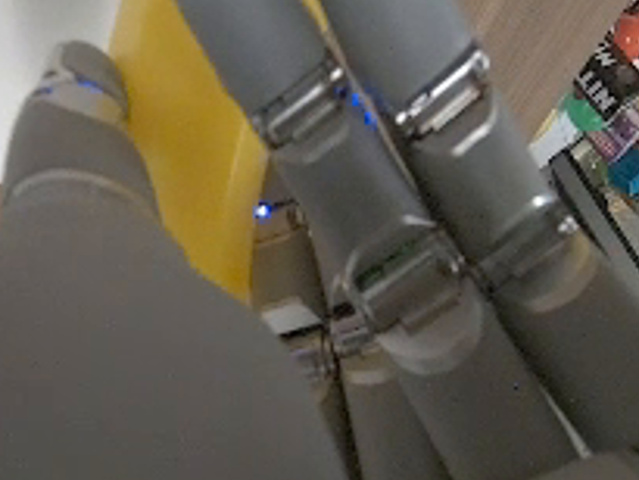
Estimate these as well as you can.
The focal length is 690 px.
Estimate how far pixel (481,14) lies from pixel (319,85) in the physical scene. No need to be exact. Use a full sentence.

Pixel (319,85) and pixel (481,14) are 0.36 metres apart.

I need to know which is nearer the camera, pixel (547,63) or pixel (481,14). Use a full sentence.

Between pixel (547,63) and pixel (481,14), the one more in the foreground is pixel (481,14).

Estimate the camera's range to pixel (319,85). No need to be exact. Use a full sentence.

The distance from the camera to pixel (319,85) is 0.10 metres.

How far does the camera sit from pixel (7,98)? No need to be exact. Use a full sentence.

The range from the camera to pixel (7,98) is 0.25 metres.

Quick sanity check: pixel (319,135) more than 0.14 metres out from the camera?

No.

